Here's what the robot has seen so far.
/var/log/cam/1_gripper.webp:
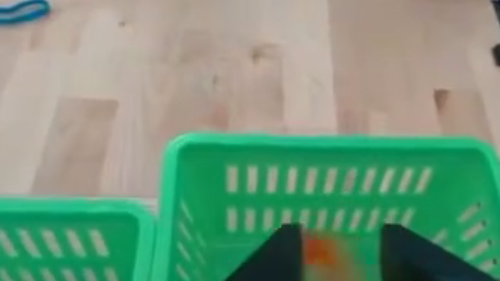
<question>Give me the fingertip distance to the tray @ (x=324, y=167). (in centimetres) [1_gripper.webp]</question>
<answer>My estimate: 6.5 cm.</answer>
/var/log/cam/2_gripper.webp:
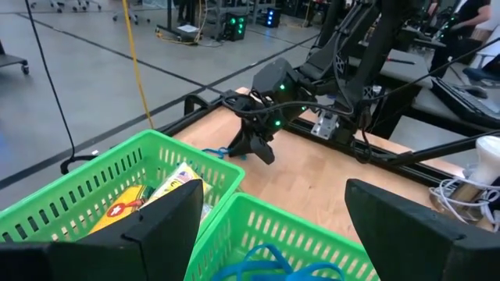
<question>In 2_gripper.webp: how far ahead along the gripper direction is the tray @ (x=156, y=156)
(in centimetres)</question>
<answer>About 14.0 cm, forward only.</answer>
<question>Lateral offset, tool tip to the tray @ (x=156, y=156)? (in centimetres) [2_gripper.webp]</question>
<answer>Looks like 10.8 cm to the left.</answer>
